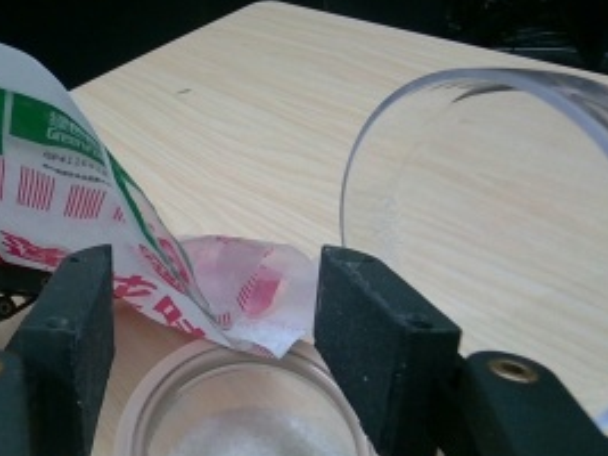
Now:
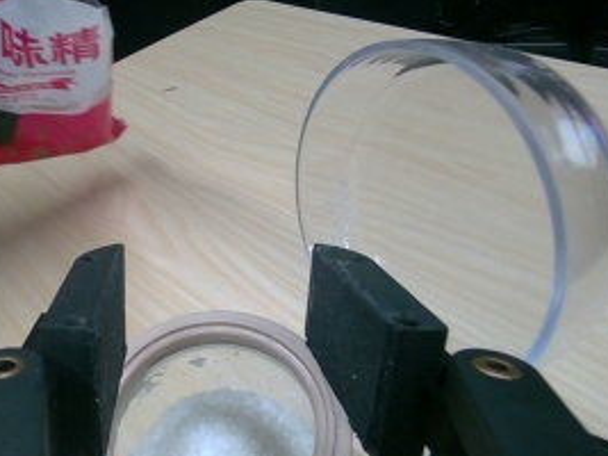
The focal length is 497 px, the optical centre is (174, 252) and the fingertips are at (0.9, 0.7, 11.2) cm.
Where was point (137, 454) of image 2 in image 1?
out of view
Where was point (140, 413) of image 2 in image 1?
[168, 432]
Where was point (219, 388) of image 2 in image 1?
[247, 407]
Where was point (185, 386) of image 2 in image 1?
[213, 405]
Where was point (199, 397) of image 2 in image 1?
[227, 416]
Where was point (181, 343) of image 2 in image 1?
[210, 363]
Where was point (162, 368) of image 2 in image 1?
[191, 388]
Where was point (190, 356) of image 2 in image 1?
[219, 376]
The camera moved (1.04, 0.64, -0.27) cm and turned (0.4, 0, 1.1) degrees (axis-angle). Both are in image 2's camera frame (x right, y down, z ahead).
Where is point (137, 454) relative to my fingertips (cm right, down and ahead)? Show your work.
Match in image 1: out of view, so can't triangulate
Depth ≈ 15.4 cm
Right of the camera = (x - centre x) * depth / focal length = (137 - 174) * 15.4 / 497 = -1.1 cm
Down from the camera = (y - centre y) * depth / focal length = (454 - 252) * 15.4 / 497 = 6.3 cm
Offset = (right, down, depth) - fingertips = (-1.1, 6.3, 15.4) - (0.9, 0.7, 11.2) = (-2.0, 5.6, 4.2) cm
If I closed now, would that point be between the fingertips? no
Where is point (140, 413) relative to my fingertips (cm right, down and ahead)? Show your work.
Match in image 1: (168, 432)
Lens distortion: small
With the camera's turn undone = (168, 432) rotated by (-0.4, 0, -1.1) degrees = (171, 436)
Parallax in x = 171 - 140 = 31 px
Pixels from centre = 171 - 174 = -3 px
Depth = (focal length * move right - pixels from centre * move ahead) / parallax = (497 * 1.04 - (-3) * (-0.27)) / 31 = (516.88 - 0.81) / 31 = 516.07 / 31 = 16.6 cm
Right of the camera = (x - centre x) * depth / focal length = (140 - 174) * 16.6 / 497 = -1.1 cm
Down from the camera = (y - centre y) * depth / focal length = (413 - 252) * 16.6 / 497 = 5.4 cm
Offset = (right, down, depth) - fingertips = (-1.1, 5.4, 16.6) - (0.9, 0.7, 11.2) = (-2.0, 4.7, 5.4) cm
If I closed now, would that point be between the fingertips? no
